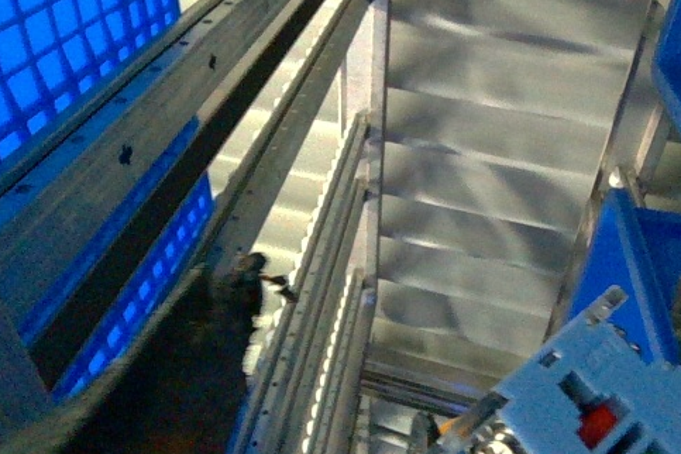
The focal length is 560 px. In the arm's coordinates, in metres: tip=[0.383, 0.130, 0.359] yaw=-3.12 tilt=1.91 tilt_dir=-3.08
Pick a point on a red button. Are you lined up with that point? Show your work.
Red button: at (601, 430)
Where the gripper would land if it went straight down: (600, 323)
Gap right in the picture ~ -0.019 m
Gap up in the picture ~ 0.001 m
Picture right, in the arm's axes = (cos(yaw), sin(yaw)) = (cos(-3.12), sin(-3.12)) = (-1.000, -0.022)
Picture up, in the arm's axes = (-sin(yaw), cos(yaw)) = (0.022, -1.000)
Move = gap right * picture right + gap up * picture up = -0.019 * (-1.000, -0.022) + 0.001 * (0.022, -1.000) = (0.019, -0.001) m
Goal = tip + move = (0.383, 0.130) + (0.019, -0.001) = (0.402, 0.129) m
Length of the move = sqrt(0.019**2 + (-0.001)**2) = 0.019 m
Lined up (within 0.02 m)? 0.019 < 0.02, so yes
